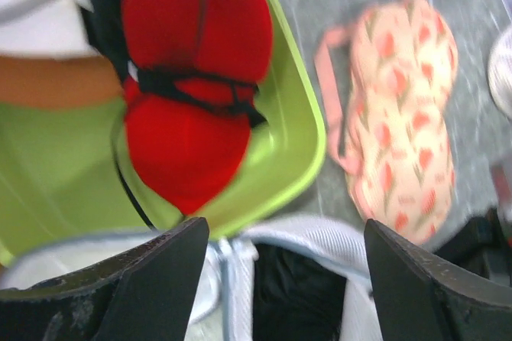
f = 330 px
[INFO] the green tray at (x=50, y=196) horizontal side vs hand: left
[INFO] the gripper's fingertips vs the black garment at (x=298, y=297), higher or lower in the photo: higher
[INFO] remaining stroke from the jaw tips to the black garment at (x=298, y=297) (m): 0.043
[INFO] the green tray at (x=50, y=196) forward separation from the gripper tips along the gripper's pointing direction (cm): 9.5
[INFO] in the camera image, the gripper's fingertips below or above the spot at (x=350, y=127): below
